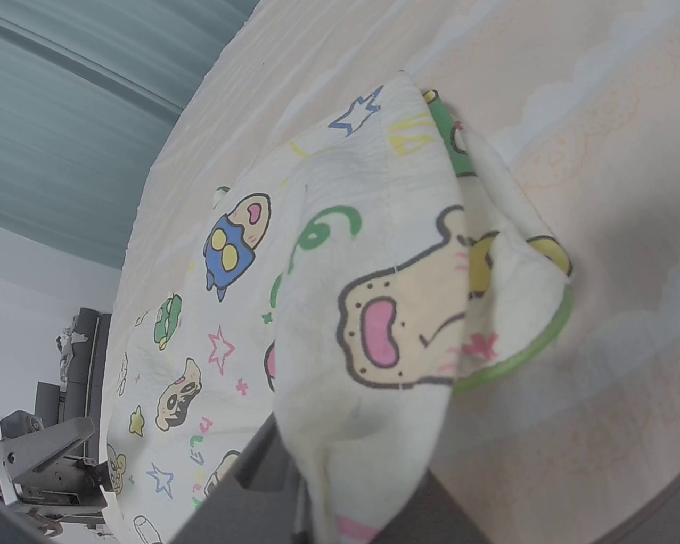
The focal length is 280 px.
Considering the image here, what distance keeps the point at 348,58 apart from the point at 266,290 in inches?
6.97

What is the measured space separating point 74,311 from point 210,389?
2.514m

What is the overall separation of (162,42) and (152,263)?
1246 mm

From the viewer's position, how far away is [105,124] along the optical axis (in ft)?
3.492

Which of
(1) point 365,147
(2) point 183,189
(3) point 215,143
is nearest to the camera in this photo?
(1) point 365,147

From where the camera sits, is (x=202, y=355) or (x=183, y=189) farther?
(x=183, y=189)

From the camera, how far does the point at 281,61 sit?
0.895 feet

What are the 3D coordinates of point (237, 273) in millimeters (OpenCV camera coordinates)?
(-58, 1, 150)

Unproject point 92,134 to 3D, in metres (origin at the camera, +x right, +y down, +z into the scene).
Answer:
(-1.382, -0.742, 1.069)

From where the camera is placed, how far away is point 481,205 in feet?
0.305

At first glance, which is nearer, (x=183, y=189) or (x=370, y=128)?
(x=370, y=128)

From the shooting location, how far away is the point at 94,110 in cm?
98.1

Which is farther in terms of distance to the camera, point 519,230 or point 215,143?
point 215,143

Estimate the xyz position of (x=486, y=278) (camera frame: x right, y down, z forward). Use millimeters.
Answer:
(50, 3, 89)

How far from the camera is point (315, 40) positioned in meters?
0.225

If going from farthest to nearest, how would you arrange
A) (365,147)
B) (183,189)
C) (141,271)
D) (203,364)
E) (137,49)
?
(137,49) > (141,271) > (183,189) > (203,364) > (365,147)

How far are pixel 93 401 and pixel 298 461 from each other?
2.331m

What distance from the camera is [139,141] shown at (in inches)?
48.04

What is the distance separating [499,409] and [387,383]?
3.5cm

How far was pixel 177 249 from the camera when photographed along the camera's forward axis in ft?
1.068

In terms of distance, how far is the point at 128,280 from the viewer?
0.622 m

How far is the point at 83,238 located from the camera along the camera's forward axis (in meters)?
1.601

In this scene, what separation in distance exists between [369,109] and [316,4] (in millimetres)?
327
